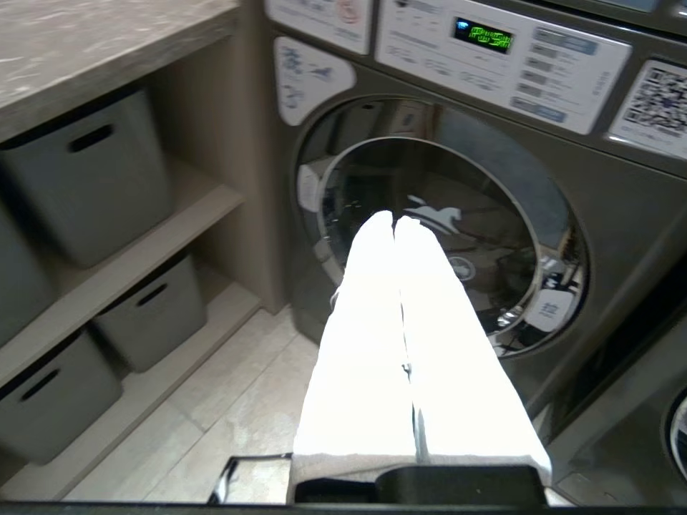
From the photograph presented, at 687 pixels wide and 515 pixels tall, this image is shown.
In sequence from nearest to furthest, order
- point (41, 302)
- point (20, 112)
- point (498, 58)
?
point (498, 58) → point (20, 112) → point (41, 302)

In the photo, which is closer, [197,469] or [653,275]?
[653,275]

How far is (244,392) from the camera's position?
1179 millimetres

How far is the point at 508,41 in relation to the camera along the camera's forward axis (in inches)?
19.32

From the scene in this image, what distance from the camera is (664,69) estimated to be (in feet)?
1.38

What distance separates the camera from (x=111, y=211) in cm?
86.8

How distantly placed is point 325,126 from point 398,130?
14.4 centimetres

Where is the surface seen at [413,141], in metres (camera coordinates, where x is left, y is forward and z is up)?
(-0.100, 0.664, 0.164)

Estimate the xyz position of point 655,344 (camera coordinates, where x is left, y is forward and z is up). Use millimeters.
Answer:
(-413, 605, -115)

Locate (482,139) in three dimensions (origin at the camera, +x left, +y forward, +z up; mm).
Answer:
(-175, 586, 148)

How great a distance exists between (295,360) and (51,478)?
60.0 centimetres

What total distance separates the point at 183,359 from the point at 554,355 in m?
0.91

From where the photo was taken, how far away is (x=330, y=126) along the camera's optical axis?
0.75 metres

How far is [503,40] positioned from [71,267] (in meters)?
0.85

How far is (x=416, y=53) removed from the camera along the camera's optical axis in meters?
0.57

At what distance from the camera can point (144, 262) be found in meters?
0.94

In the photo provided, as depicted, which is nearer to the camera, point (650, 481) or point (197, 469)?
point (650, 481)

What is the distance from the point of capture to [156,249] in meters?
0.96

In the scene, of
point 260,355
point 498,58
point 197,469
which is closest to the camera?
point 498,58

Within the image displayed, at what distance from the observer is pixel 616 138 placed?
0.48m

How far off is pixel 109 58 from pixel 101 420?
2.871ft

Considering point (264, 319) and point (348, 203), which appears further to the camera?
point (264, 319)
